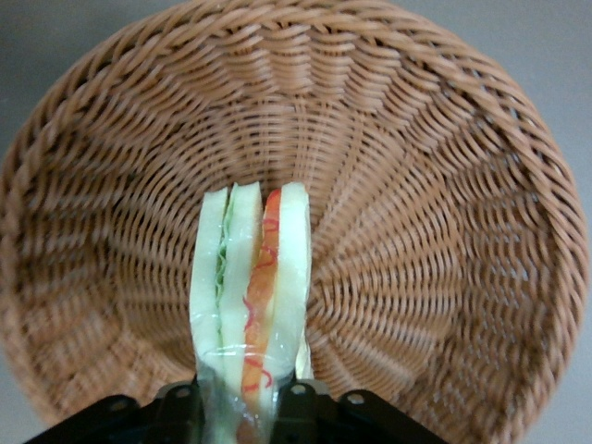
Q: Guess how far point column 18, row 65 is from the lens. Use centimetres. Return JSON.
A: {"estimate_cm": 19.8}
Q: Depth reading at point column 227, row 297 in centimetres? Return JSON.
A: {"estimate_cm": 13.6}
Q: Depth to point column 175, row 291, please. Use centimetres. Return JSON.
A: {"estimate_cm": 21.8}
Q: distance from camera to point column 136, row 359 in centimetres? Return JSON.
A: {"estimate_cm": 23.1}
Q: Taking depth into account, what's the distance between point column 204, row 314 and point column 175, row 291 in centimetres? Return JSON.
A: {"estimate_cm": 9.2}
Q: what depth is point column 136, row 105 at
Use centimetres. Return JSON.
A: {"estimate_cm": 16.9}
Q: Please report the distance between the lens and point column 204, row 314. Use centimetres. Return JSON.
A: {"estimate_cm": 13.6}
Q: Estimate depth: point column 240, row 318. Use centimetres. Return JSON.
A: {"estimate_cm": 13.2}
